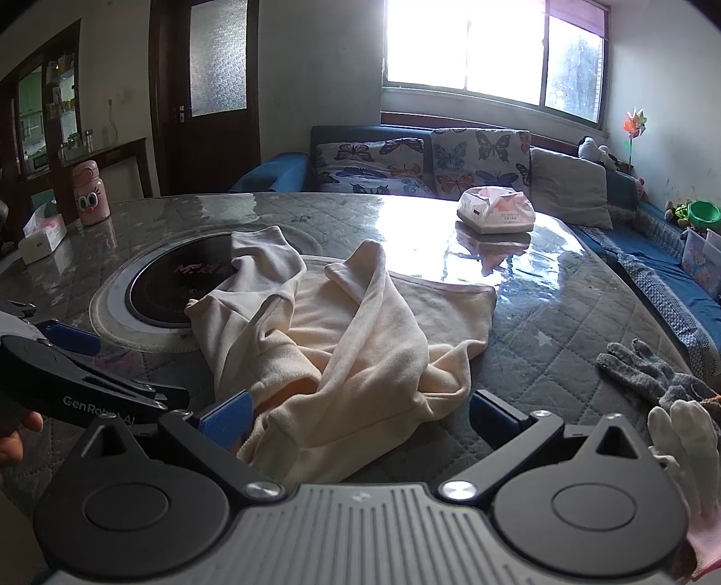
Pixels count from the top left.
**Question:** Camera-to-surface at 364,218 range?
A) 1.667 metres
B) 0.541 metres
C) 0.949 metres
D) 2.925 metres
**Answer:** B)

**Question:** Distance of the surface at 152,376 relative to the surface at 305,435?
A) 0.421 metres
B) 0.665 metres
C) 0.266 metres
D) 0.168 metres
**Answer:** D)

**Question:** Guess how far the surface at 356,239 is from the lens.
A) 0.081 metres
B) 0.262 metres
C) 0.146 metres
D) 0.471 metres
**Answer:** D)

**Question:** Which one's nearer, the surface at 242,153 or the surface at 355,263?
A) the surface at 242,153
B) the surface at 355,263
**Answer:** B)

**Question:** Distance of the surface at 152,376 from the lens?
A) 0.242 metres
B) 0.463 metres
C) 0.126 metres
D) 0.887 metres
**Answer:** A)

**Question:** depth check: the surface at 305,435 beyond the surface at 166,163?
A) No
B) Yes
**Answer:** A)

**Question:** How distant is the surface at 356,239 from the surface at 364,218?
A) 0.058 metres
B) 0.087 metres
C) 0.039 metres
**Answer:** B)

